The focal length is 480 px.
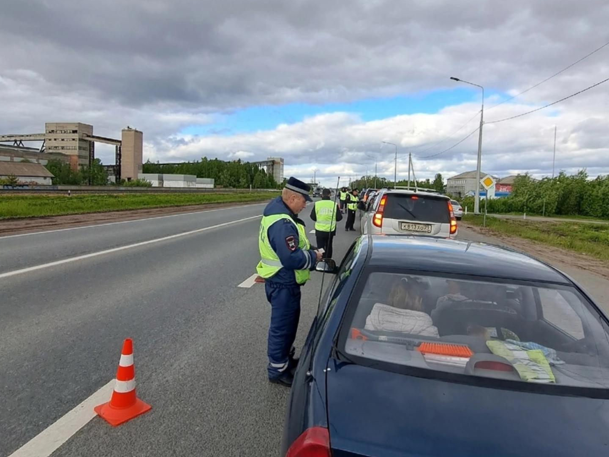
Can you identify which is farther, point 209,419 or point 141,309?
point 141,309

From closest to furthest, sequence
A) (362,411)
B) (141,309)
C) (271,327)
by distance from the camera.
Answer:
(362,411)
(271,327)
(141,309)

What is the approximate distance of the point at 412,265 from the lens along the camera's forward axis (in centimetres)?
277

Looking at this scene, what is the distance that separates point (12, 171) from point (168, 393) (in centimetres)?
8773

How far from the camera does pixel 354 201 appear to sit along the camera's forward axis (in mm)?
19133

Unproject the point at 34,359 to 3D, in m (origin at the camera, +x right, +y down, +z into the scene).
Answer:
(-2.46, 1.20, 4.42)

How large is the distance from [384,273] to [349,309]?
0.37m

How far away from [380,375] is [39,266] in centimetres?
869

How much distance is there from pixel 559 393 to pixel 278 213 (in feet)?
7.90

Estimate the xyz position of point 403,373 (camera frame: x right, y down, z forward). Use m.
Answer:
(0.44, 0.64, 2.11)

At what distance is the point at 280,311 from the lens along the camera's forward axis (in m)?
3.95

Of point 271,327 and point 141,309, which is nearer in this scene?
point 271,327

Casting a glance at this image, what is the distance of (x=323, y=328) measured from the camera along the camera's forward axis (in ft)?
8.05

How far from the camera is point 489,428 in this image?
1.73m

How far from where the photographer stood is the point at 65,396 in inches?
145

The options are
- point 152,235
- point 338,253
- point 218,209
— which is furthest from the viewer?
point 218,209

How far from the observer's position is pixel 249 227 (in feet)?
62.3

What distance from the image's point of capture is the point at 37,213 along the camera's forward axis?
2099 centimetres

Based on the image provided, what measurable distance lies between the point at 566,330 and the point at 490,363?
37.4 inches

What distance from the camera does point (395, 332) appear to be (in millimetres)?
2604

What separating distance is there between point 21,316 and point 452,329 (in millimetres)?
5271

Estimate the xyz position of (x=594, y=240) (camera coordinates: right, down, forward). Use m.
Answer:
(12.39, 0.54, 20.07)

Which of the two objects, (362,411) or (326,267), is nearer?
(362,411)
